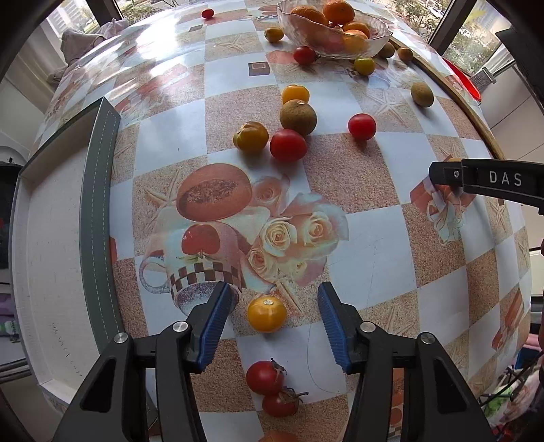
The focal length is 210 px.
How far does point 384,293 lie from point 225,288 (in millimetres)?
102

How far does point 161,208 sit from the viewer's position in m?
0.13

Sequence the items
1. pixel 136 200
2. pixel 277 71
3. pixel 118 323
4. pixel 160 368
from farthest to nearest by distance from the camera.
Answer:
pixel 277 71 → pixel 136 200 → pixel 118 323 → pixel 160 368

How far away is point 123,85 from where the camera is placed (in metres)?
0.16

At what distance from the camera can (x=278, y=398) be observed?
0.10m

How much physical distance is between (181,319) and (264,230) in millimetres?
81

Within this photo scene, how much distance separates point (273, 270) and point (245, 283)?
0.062 feet

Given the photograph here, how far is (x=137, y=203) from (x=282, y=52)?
8.01 inches

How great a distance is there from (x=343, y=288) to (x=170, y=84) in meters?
0.24

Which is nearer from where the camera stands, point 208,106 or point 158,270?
point 158,270

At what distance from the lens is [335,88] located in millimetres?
151

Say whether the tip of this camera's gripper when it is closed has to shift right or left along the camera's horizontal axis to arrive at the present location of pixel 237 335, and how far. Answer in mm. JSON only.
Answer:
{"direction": "left", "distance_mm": 22}

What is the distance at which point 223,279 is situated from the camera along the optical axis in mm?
124

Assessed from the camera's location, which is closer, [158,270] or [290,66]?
[158,270]

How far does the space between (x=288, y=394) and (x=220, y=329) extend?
63mm

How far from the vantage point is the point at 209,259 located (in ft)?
0.41

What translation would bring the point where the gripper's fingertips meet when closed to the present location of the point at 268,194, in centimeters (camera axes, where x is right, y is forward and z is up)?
(-0.4, 0.3, 5.9)

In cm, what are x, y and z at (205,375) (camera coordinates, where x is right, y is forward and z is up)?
(-4.6, 11.3, -9.7)

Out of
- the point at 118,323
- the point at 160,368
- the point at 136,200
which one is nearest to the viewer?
the point at 160,368

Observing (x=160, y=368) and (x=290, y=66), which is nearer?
(x=160, y=368)

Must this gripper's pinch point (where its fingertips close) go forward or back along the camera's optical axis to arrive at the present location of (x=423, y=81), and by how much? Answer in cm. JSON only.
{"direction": "forward", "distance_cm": 2.9}

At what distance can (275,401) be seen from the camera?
0.10m

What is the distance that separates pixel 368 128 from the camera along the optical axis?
0.13 metres

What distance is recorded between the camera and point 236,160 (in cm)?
13.7

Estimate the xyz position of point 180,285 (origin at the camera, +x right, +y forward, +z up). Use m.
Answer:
(-0.061, 0.124, -0.035)

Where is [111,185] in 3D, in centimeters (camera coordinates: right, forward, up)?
(-13.8, 13.5, 3.9)

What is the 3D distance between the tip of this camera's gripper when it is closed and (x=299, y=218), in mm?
46
